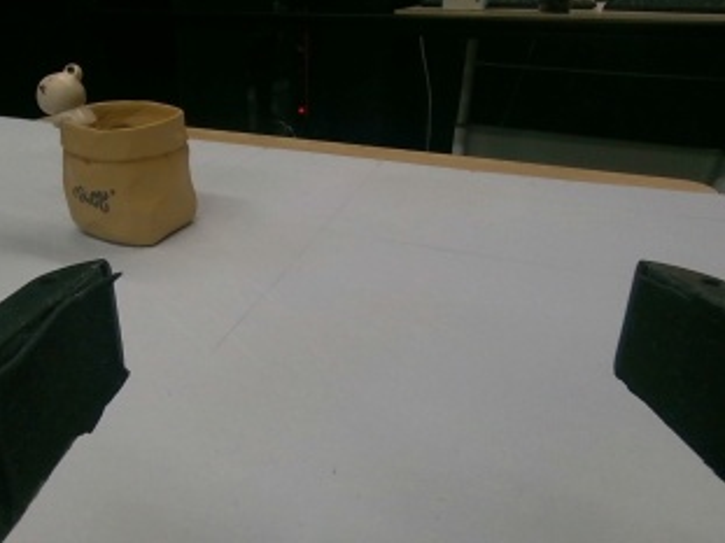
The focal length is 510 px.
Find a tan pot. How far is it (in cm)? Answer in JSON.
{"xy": [124, 171], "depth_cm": 29.9}
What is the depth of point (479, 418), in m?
0.204
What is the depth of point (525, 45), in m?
1.618
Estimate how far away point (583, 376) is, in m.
0.226
